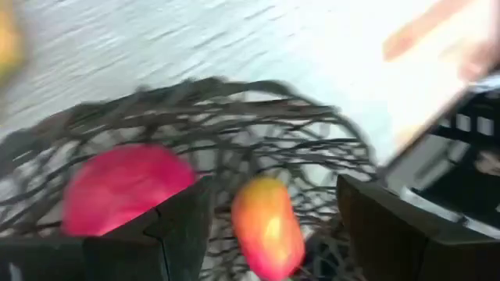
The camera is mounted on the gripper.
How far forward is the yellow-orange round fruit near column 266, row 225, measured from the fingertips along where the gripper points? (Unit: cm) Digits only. 8.3
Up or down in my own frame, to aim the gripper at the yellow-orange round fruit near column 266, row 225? down
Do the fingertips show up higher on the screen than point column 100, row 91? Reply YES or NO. NO.
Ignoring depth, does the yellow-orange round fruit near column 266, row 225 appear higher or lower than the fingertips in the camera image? Lower.
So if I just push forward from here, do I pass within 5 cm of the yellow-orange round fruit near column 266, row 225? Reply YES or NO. NO.
